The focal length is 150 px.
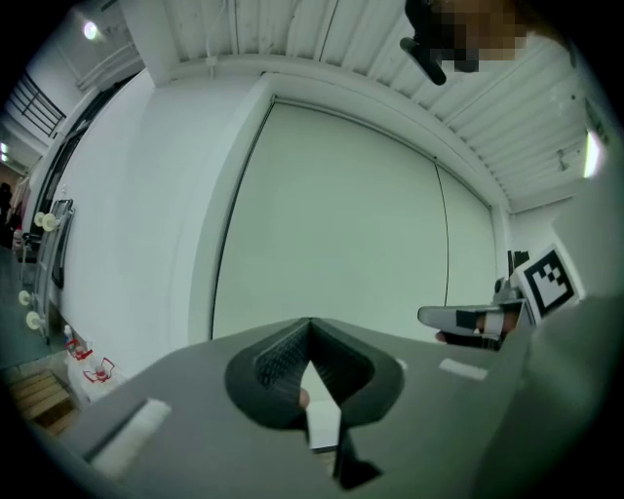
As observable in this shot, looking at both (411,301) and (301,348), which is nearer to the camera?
(301,348)

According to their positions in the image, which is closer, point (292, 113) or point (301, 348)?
point (301, 348)

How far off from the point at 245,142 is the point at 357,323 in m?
1.173

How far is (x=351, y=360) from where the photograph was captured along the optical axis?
6.3 cm

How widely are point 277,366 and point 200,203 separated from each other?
646mm

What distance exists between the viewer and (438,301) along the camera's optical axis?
2.849 feet

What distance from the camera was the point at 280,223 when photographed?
2.410 ft

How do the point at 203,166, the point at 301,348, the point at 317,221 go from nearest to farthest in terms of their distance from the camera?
the point at 301,348
the point at 203,166
the point at 317,221

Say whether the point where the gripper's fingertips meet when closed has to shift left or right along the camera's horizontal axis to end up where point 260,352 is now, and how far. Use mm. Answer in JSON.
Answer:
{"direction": "left", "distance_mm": 31}

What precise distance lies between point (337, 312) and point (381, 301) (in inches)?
10.89

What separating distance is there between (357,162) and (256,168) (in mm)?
651

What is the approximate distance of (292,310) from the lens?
682 millimetres

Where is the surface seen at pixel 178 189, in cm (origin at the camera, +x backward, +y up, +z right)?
(-47.9, 24.8, -56.4)

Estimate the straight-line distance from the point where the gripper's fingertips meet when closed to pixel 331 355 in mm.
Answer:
35

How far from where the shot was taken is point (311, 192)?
31.27 inches

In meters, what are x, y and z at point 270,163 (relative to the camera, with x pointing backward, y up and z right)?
(-0.775, 0.493, -0.236)

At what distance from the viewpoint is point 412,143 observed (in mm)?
1001

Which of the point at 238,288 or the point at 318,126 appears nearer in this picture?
the point at 238,288

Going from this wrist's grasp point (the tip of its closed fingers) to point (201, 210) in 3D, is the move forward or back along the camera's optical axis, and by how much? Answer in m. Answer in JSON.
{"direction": "forward", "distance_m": 0.381}

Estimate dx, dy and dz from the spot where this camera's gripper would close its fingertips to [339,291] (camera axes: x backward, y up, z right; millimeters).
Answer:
(-630, -179, 142)

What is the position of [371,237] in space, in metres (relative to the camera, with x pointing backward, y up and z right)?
(-0.824, 0.060, 0.357)

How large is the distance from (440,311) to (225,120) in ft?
3.428

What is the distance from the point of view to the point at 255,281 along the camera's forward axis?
0.671 meters

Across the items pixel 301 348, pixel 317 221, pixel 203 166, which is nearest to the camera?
pixel 301 348

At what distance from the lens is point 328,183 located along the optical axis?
823mm

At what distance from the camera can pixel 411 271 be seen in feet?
2.784

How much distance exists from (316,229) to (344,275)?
285mm
